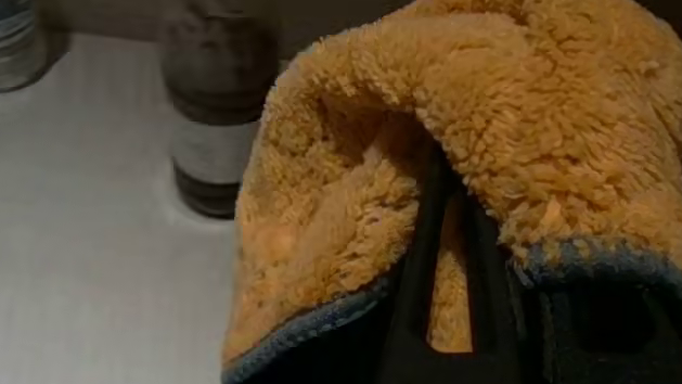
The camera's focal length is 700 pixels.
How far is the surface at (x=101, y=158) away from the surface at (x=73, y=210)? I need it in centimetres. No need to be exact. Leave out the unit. 4
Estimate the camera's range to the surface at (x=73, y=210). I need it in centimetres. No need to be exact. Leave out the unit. 46
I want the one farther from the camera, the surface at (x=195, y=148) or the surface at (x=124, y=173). surface at (x=124, y=173)
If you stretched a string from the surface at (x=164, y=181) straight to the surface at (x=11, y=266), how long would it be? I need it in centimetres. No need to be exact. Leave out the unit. 10
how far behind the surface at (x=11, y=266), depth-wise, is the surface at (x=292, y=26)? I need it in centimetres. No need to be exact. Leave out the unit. 10
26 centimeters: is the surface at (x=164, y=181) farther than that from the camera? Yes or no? yes
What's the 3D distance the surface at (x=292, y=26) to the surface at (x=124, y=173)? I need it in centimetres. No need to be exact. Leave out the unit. 16
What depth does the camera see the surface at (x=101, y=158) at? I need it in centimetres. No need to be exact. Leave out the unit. 48
